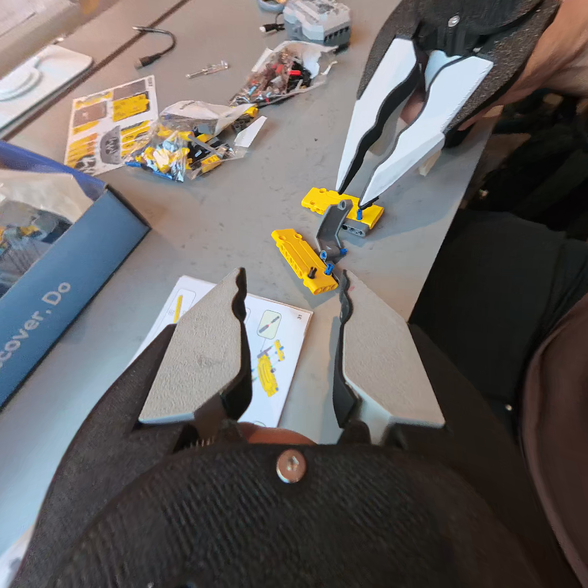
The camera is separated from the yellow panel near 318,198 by 23.3 centimetres.
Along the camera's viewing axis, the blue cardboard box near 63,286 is 20.2 centimetres out.
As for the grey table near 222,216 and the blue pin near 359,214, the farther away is the grey table.
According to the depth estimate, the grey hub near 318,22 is 31.1 centimetres from the camera.
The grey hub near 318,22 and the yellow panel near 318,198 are 26.4 centimetres apart.
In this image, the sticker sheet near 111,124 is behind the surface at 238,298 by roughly 23.3 centimetres.
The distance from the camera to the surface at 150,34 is 43.5 centimetres.
